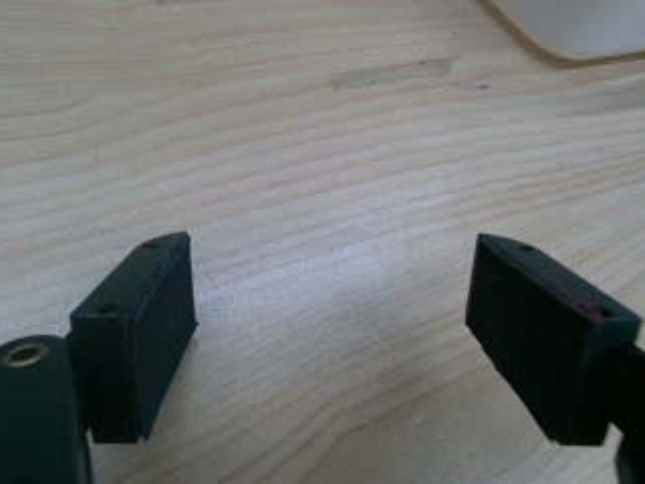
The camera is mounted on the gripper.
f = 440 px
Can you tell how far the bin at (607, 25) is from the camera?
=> 195 mm.
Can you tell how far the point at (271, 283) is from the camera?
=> 119 mm.
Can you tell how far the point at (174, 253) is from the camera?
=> 82 mm.
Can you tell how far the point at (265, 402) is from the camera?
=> 102 mm.
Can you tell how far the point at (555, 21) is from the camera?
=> 201 mm.
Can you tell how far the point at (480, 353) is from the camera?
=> 123 mm.
